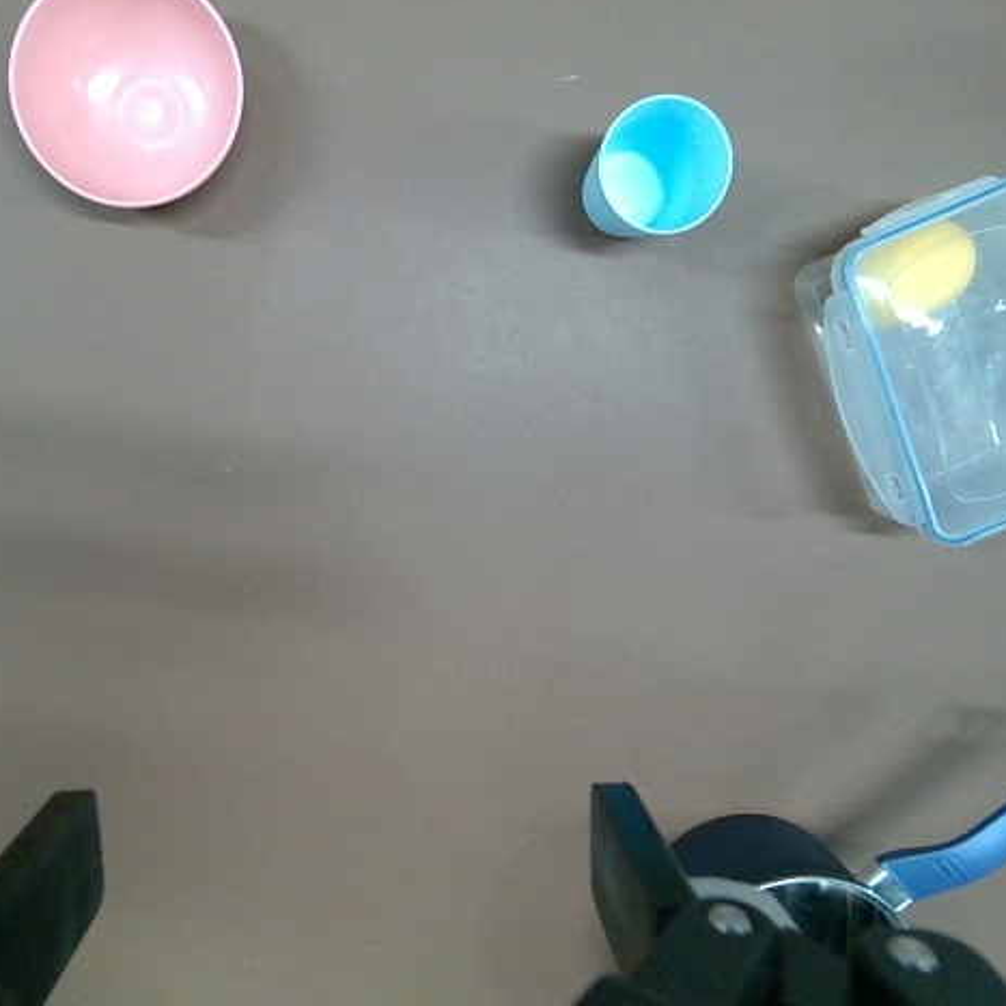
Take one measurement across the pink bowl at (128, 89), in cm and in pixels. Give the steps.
True size ≈ 13.4 cm
Opposite edges: (9, 89), (242, 89)
Size in the image = 242 - 9 = 233 px
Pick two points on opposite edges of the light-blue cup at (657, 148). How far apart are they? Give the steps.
True size ≈ 8.3 cm
Opposite edges: (657, 95), (657, 235)
Size in the image = 235 - 95 = 140 px
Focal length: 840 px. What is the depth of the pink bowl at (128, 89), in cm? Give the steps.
Depth = focal length × true size / size in the image = 840 × 13.4 / 233 = 48.3 cm
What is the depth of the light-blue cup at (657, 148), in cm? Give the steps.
Depth = focal length × true size / size in the image = 840 × 8.3 / 140 = 49.8 cm
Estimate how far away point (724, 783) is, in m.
0.611
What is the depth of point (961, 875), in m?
0.537
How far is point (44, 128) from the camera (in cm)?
49.5
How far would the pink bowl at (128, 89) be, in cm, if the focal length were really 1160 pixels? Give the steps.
Depth = focal length × true size / size in the image = 1160 × 13.4 / 233 = 66.7 cm
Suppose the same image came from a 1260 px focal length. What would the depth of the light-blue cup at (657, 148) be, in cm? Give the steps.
Depth = focal length × true size / size in the image = 1260 × 8.3 / 140 = 74.7 cm
